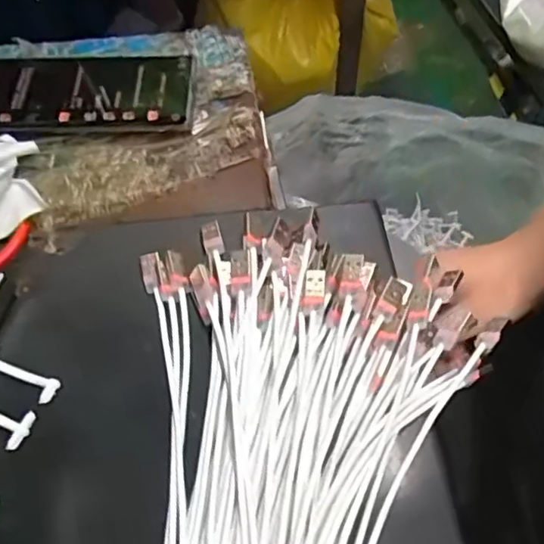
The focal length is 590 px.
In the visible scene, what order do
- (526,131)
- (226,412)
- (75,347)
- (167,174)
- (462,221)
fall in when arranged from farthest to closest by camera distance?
(462,221), (526,131), (167,174), (75,347), (226,412)

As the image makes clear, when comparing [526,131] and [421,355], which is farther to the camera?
[526,131]

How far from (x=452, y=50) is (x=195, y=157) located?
1.58 metres

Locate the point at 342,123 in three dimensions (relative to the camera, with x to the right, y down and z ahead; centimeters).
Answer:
(9.3, -19.1, 78.5)

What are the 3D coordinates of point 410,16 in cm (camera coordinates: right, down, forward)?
(41.9, -76.3, 183.1)

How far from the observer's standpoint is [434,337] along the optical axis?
1.102ft

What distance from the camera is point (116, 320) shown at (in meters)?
0.36

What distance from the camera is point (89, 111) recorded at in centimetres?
42.9

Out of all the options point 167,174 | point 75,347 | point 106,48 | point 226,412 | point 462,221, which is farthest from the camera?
point 462,221

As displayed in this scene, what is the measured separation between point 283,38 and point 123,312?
2.616 feet

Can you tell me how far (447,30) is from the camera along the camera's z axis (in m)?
1.81

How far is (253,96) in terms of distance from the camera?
0.46 m

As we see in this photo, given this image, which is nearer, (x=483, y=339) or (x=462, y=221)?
(x=483, y=339)

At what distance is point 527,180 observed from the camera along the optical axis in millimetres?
787

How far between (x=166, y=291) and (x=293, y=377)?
0.317 feet

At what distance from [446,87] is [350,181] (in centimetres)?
100.1

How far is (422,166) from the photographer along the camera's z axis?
2.892 feet

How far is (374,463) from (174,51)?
350 millimetres

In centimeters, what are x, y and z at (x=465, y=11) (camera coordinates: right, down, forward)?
(61.1, -81.2, 190.8)

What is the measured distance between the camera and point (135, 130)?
0.43 m

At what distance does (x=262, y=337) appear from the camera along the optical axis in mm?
329

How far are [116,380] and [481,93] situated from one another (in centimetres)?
173.6

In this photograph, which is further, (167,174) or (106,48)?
(106,48)
